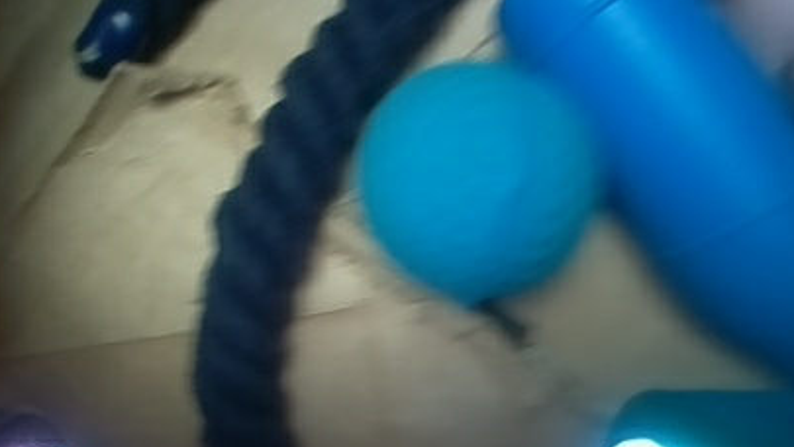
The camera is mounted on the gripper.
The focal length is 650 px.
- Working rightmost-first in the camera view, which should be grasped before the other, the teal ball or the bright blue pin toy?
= the bright blue pin toy
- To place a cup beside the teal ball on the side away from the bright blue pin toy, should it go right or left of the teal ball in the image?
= left
